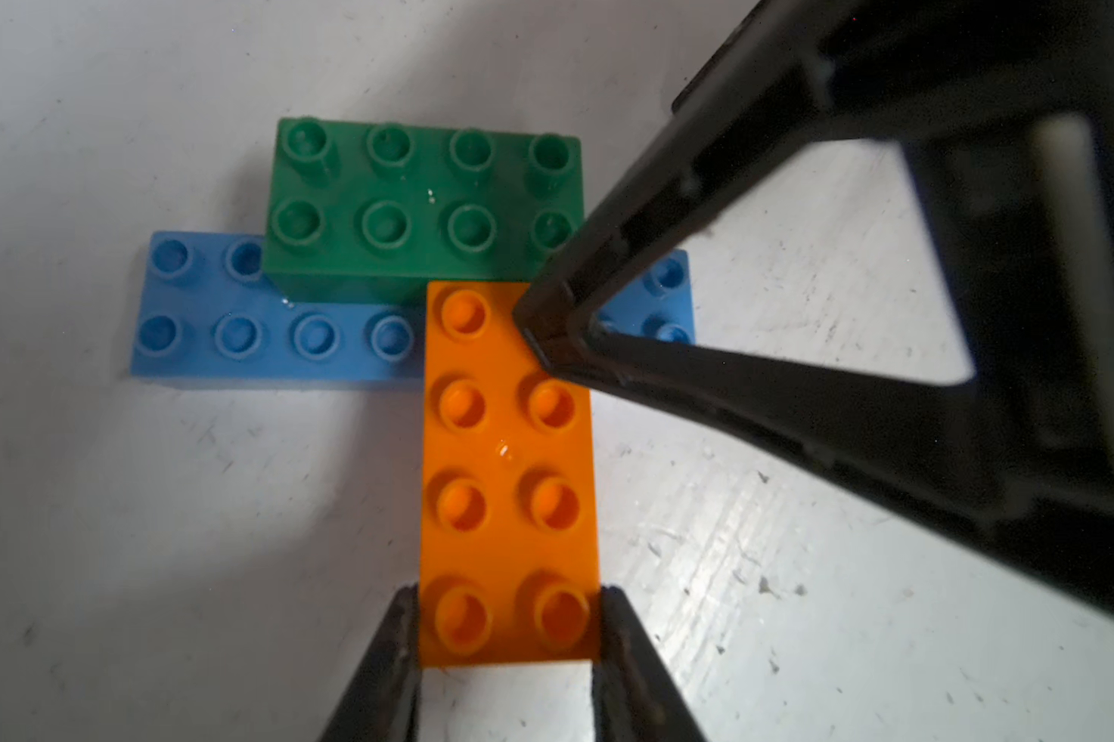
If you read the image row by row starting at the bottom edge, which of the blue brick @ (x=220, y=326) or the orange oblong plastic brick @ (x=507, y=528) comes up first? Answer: the orange oblong plastic brick
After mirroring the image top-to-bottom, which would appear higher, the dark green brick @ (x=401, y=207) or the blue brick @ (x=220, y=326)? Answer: the blue brick
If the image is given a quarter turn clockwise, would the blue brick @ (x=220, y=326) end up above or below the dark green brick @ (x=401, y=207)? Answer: above
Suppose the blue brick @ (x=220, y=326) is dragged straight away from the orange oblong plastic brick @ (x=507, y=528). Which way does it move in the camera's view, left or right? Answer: left
